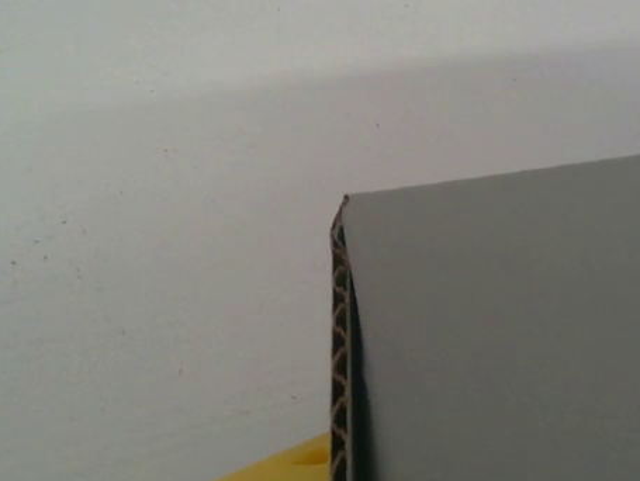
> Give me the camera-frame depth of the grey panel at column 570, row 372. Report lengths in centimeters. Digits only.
7.8
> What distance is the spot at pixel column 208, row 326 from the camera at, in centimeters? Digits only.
16.9
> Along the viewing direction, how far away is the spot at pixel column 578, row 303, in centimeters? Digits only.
8.8
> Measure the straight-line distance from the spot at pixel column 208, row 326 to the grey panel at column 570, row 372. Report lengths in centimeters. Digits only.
11.5
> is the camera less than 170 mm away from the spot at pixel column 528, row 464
yep
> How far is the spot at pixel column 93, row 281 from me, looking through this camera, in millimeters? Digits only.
171
